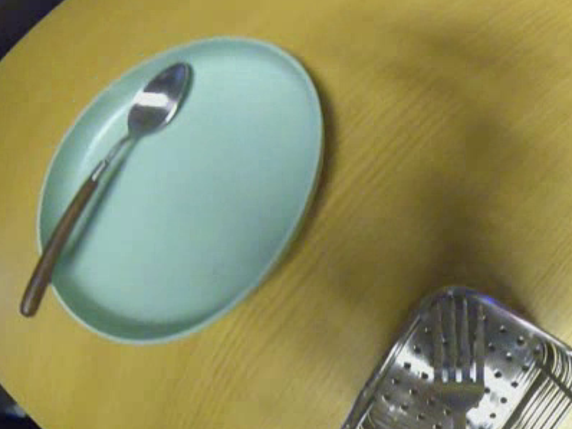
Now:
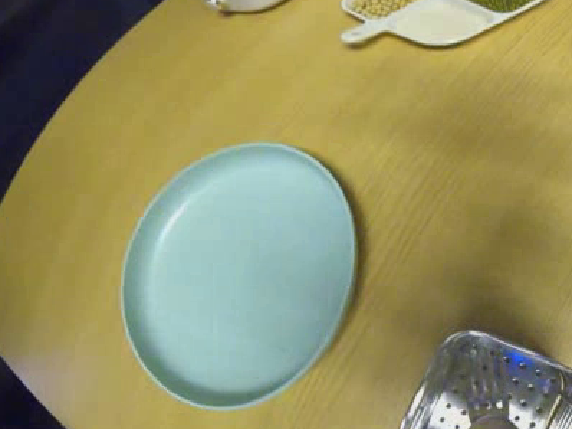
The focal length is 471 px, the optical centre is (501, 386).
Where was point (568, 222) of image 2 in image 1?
out of view
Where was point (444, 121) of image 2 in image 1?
[462, 35]
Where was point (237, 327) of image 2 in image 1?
[167, 248]
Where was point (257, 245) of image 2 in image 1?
[208, 151]
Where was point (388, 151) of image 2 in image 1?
[387, 59]
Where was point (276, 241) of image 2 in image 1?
[230, 147]
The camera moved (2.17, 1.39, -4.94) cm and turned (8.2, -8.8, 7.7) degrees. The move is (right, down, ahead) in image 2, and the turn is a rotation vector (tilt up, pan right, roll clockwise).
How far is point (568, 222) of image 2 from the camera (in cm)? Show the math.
Match in image 1: out of view, so can't triangulate
Depth by eye: about 30.0 cm
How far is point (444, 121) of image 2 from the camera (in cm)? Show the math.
Match in image 1: (462, 35)
Lens distortion: too large to triangulate
Depth by eye: about 29.3 cm
